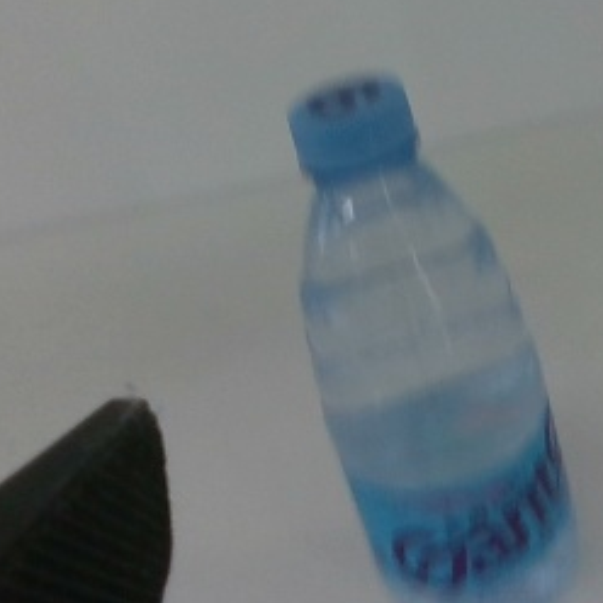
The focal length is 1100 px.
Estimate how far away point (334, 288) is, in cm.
28.7
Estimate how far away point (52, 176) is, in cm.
67.4
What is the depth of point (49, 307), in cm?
58.3
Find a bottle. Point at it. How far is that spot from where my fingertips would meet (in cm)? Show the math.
Where the fingertips would meet: pixel (494, 491), depth ≈ 11.9 cm
Bottle: pixel (429, 373), depth ≈ 29.2 cm
Forward = object depth − fingertip depth = 29.2 − 11.9 = 17.3 cm
Right of the fingertips ≈ -0.7 cm
Down from the fingertips ≈ 1.5 cm
Distance = √(forward² + right² + down²) = √(17.3² + (-0.7)² + 1.5²) = 17.4 cm
